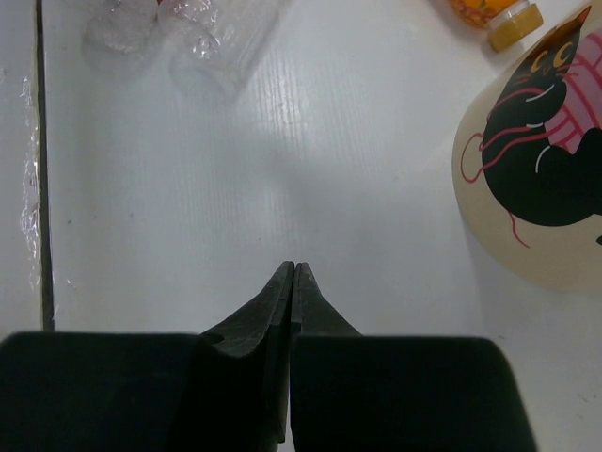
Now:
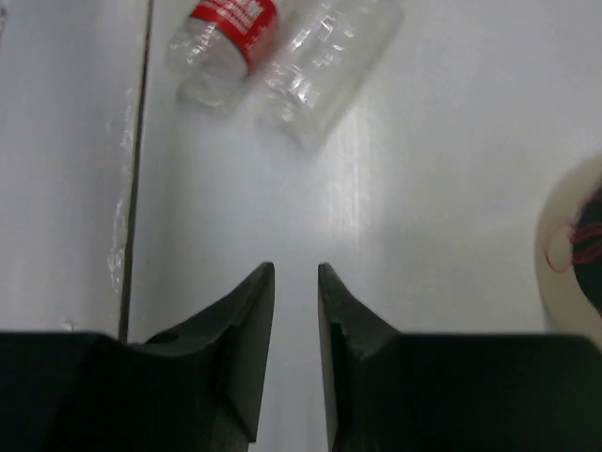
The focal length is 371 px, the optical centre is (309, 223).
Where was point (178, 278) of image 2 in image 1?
[105, 232]
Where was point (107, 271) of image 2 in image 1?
[21, 235]
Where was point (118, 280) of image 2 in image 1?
[35, 243]
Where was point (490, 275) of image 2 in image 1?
[416, 197]
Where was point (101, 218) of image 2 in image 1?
[6, 179]
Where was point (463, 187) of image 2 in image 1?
[385, 117]
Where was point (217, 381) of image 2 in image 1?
on the gripper
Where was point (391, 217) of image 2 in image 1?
[320, 150]
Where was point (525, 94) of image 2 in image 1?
[435, 27]
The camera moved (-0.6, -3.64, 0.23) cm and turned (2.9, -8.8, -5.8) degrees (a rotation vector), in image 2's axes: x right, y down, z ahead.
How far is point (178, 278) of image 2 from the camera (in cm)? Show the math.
In image 1: (105, 232)
Lens distortion: small
Corrected for the turn = (105, 232) rotated by (-2.9, 8.8, 5.8) degrees = (173, 233)
Parallax in y = 233 - 278 = -45 px
Pixels from centre = 233 - 223 = 10 px
Depth = (focal length · move down - pixels from centre · move ahead) / parallax = (371 · (-3.64) - 10 · 0.23) / (-45) = (-1350.44 - 2.3) / (-45) = -1352.74 / (-45) = 30.1 cm
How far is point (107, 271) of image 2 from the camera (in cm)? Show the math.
In image 1: (21, 235)
Lens distortion: small
Corrected for the turn = (21, 235) rotated by (-2.9, 8.8, 5.8) degrees = (102, 228)
Parallax in y = 228 - 271 = -43 px
Pixels from centre = 228 - 223 = 5 px
Depth = (focal length · move down - pixels from centre · move ahead) / parallax = (371 · (-3.64) - 5 · 0.23) / (-43) = (-1350.44 - 1.15) / (-43) = -1351.59 / (-43) = 31.4 cm
